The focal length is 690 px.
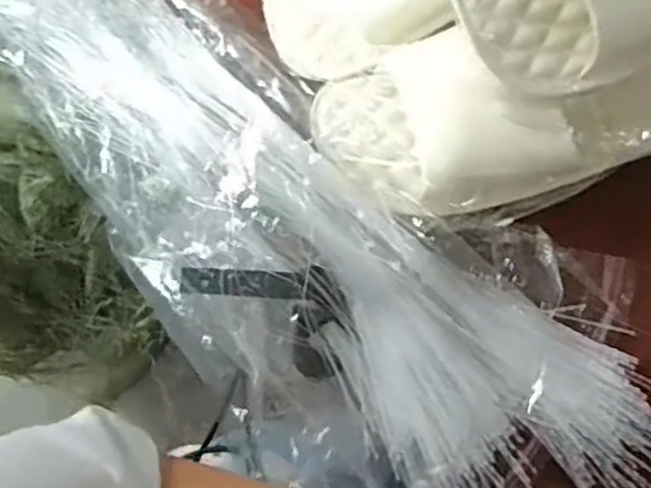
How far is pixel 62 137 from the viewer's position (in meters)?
0.440

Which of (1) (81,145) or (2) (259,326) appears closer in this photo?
(2) (259,326)

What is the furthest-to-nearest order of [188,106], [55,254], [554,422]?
1. [55,254]
2. [188,106]
3. [554,422]

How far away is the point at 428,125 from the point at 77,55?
0.222 meters

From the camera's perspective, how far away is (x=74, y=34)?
1.420 feet

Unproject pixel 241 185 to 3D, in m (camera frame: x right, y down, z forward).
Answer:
(-0.047, -0.034, 0.397)

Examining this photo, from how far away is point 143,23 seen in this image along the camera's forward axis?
440 millimetres

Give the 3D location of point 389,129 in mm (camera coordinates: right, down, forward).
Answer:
(40, -71, 426)

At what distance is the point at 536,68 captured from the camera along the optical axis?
0.369 meters

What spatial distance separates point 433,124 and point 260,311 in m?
0.147

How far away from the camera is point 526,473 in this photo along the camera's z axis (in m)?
0.369

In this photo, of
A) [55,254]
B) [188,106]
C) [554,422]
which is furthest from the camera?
[55,254]

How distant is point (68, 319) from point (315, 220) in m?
0.563

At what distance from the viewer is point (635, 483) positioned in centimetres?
37.1

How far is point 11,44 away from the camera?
453 mm

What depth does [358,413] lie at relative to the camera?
37.1cm

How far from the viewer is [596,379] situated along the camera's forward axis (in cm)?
37.7

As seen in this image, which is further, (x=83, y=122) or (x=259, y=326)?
(x=83, y=122)

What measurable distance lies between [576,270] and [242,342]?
199 millimetres

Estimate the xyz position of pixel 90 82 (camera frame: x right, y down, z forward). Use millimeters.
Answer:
(-144, -100, 434)

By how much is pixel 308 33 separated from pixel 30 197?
1.452ft

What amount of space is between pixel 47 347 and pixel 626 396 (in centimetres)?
69.3

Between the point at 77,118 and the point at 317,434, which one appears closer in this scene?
the point at 317,434
